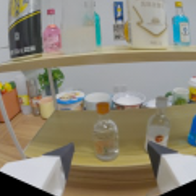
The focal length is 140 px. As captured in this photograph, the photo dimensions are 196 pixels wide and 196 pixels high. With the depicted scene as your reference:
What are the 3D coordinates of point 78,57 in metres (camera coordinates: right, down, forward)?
(-0.021, -0.043, 0.147)

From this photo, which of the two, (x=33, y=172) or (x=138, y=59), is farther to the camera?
(x=138, y=59)

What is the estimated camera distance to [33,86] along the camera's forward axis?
2.118 feet

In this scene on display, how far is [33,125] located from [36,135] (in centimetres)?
36.8

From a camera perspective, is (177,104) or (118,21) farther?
(118,21)

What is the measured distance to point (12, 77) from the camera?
113.8 cm

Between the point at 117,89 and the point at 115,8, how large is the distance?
1.163m

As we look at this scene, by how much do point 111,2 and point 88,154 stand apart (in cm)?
196.5

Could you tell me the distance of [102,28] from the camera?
5.779 ft

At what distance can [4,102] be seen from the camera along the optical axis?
1.931 feet

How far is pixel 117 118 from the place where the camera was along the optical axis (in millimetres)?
341

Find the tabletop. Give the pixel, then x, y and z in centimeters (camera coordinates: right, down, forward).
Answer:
(72,125), at (-6.1, 6.6, 32.9)

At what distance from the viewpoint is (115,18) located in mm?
1673

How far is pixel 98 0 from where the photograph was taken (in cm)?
161.7

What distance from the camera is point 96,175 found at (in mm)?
357

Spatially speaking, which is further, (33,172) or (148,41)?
(148,41)

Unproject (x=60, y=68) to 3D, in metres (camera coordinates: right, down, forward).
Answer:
(-0.566, -0.425, 2.050)

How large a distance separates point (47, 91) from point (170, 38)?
5.780 ft

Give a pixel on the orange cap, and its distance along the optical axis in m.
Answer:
(102,109), 0.196 m
